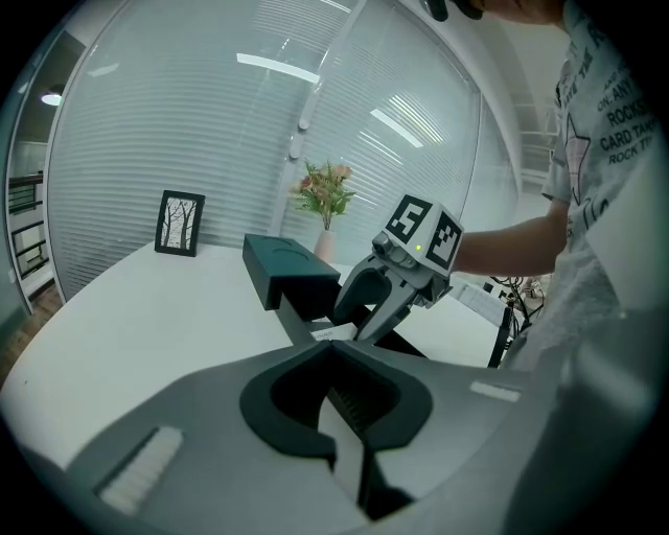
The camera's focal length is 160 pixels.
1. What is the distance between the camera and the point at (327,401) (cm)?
14.2
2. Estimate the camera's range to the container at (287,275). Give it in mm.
252
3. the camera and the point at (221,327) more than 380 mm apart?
no
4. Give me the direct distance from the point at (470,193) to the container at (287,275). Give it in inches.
52.4
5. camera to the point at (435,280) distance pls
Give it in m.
0.158
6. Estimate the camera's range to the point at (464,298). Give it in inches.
39.8
